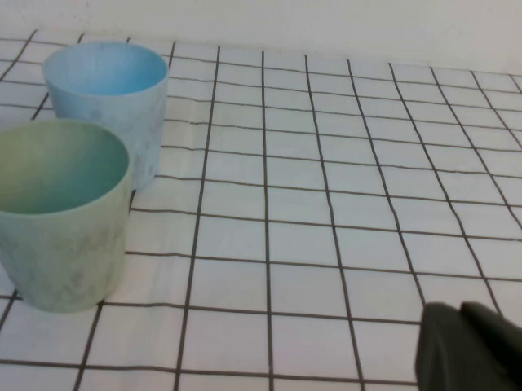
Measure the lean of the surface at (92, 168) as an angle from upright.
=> 9°
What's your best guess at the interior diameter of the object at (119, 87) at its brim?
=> 0.073m
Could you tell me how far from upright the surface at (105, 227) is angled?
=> 7°
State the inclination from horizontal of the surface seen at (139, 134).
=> 84°
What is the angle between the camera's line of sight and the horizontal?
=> 40°
